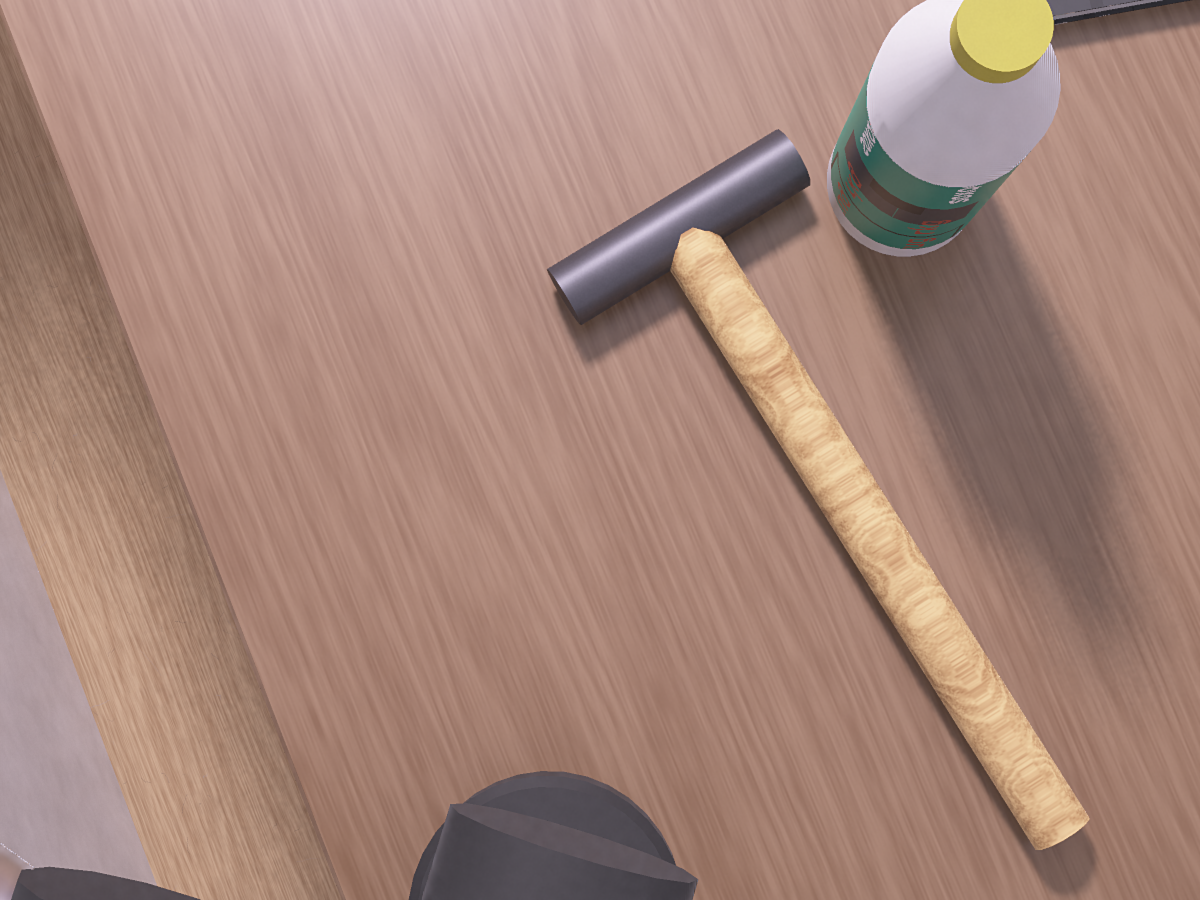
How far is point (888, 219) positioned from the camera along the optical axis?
0.739m

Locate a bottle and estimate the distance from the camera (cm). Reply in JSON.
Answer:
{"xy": [943, 121], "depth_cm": 63.3}

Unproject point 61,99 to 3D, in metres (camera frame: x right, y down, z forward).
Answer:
(-0.225, -0.146, 0.800)

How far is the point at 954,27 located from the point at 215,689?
106.7 cm

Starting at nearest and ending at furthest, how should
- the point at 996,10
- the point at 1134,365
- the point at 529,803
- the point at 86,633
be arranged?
the point at 996,10 < the point at 529,803 < the point at 1134,365 < the point at 86,633

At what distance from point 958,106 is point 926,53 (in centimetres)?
2.0

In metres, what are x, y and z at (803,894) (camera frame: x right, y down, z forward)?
(0.082, 0.178, 0.767)

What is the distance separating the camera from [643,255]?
0.767 m

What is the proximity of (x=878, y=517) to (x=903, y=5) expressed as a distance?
21.9 cm

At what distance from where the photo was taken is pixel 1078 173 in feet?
2.613

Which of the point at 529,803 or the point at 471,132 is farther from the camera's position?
the point at 471,132

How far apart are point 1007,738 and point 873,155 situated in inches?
9.23

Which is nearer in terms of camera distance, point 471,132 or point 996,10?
point 996,10

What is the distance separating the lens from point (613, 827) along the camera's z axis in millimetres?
736

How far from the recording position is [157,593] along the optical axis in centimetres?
153.3

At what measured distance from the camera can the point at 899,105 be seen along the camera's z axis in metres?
0.644

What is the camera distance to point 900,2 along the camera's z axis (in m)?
0.804

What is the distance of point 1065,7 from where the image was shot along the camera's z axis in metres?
0.789
